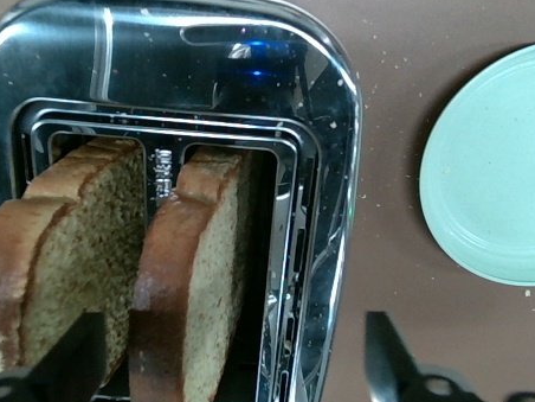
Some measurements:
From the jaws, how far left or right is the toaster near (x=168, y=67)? left 1.0 in
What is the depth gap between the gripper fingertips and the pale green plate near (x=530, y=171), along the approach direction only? approximately 8.0 in
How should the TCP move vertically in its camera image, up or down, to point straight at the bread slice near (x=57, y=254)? up
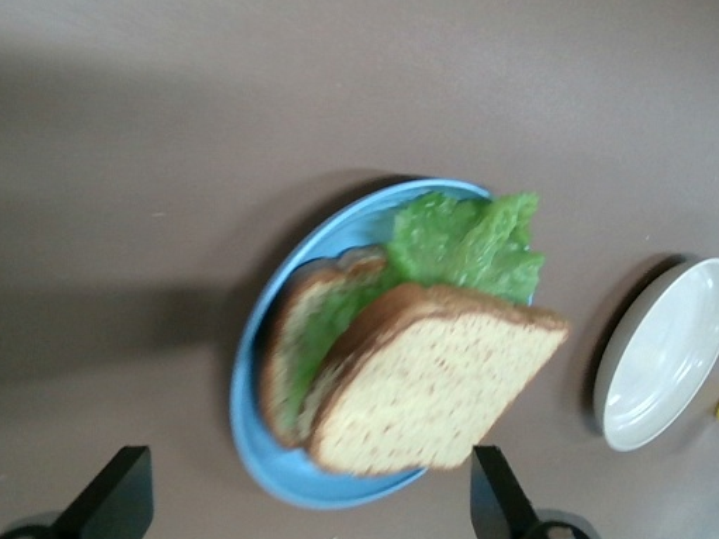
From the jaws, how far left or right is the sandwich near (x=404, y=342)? right 1.4 in
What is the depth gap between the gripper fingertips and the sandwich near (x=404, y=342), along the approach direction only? approximately 3.2 in
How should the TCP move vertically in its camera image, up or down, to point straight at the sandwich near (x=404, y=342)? up
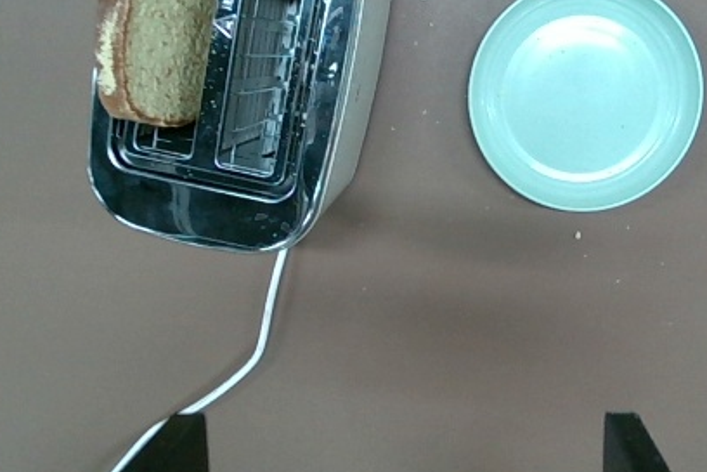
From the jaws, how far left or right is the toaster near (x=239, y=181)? left 4.8 in
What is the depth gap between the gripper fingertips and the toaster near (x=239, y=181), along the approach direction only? approximately 10.2 in
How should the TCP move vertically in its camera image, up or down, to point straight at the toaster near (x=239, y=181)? up
